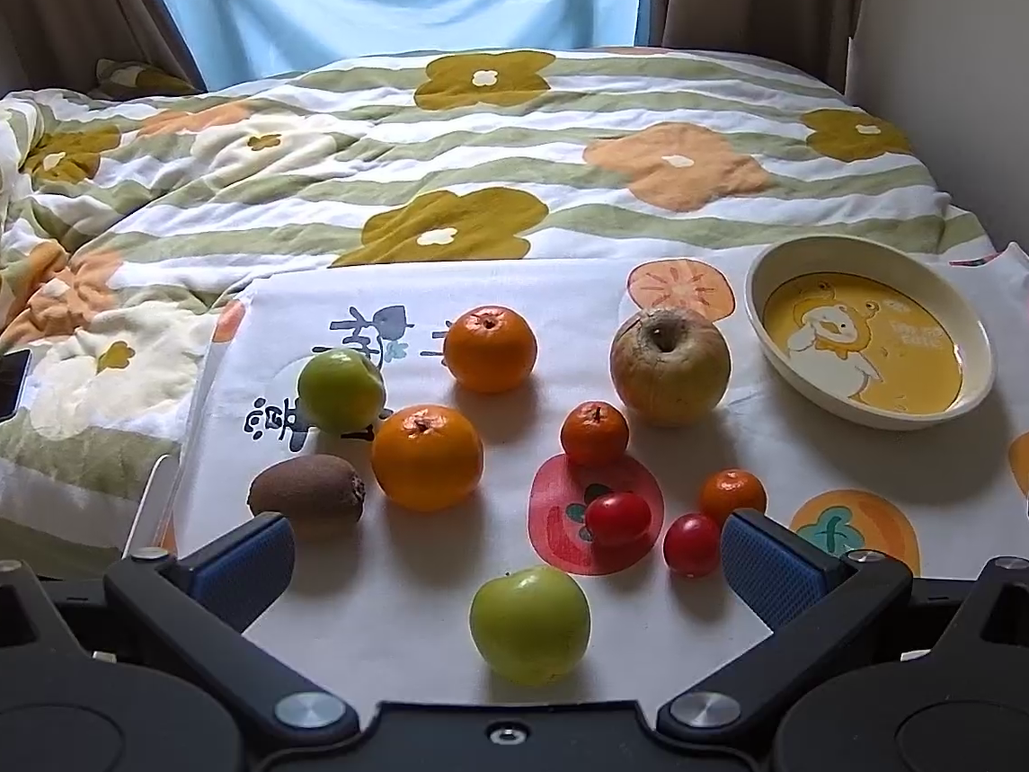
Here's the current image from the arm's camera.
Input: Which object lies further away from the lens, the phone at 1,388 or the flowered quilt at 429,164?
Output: the flowered quilt
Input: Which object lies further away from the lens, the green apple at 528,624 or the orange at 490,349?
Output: the orange
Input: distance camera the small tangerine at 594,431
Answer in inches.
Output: around 14.7 in
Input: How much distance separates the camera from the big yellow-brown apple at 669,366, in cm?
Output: around 36.7 cm
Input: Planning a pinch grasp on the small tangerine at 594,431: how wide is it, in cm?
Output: around 4.0 cm
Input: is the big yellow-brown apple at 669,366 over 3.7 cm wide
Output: yes
